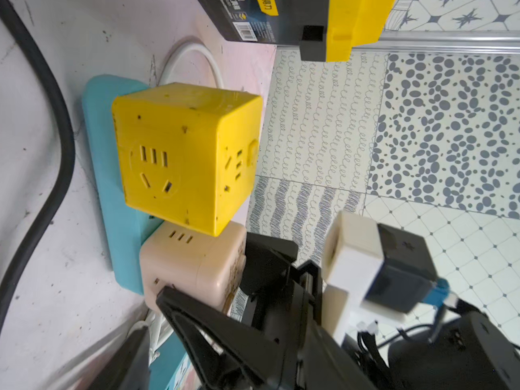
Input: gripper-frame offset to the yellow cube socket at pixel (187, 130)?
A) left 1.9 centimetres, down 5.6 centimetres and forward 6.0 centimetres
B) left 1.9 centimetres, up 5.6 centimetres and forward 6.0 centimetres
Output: B
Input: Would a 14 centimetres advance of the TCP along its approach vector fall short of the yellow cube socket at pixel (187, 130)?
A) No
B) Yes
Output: A
